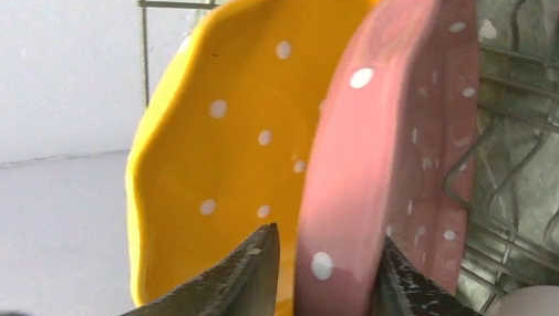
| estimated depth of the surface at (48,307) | 0.465 m. |
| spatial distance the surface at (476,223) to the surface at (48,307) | 0.395 m. |
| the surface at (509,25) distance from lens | 0.237 m. |
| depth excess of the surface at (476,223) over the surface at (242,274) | 0.170 m. |
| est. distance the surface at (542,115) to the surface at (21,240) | 0.484 m. |
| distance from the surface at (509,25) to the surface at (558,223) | 0.107 m. |
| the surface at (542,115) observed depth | 0.230 m. |
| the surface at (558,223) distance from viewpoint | 0.232 m. |
